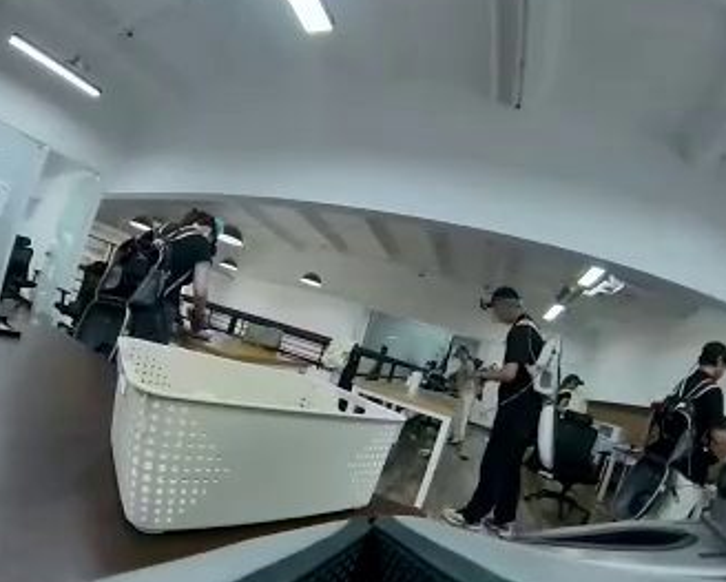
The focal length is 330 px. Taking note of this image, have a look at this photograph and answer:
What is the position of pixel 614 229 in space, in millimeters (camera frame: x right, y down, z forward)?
(1928, -550, 2265)

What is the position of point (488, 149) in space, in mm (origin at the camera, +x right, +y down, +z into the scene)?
(1043, -1233, 2732)

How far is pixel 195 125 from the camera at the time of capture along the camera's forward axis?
397.2 centimetres

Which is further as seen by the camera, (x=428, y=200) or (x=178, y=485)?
(x=428, y=200)

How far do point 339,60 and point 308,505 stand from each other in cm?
382.9

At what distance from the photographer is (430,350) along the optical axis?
453.3 centimetres

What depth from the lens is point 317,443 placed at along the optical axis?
0.34m

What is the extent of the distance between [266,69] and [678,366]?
658.3cm

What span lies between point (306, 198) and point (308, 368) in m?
1.60

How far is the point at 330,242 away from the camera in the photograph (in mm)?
4936

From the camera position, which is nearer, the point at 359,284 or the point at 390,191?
the point at 390,191

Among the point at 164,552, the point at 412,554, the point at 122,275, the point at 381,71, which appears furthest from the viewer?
the point at 381,71

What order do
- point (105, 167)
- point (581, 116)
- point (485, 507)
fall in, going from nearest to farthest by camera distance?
point (485, 507)
point (581, 116)
point (105, 167)

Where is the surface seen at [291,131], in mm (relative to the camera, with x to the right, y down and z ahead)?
(-742, -1676, 3416)

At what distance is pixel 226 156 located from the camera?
3.65 metres

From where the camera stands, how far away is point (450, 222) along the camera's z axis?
2.69 metres

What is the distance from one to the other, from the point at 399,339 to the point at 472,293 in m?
1.21

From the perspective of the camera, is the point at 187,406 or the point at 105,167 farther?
the point at 105,167

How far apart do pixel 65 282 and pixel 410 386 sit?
177.93 inches

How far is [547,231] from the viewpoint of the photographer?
2426 millimetres

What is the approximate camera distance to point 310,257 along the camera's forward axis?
5.20 meters

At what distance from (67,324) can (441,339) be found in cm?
479.3

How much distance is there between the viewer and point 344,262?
5079mm
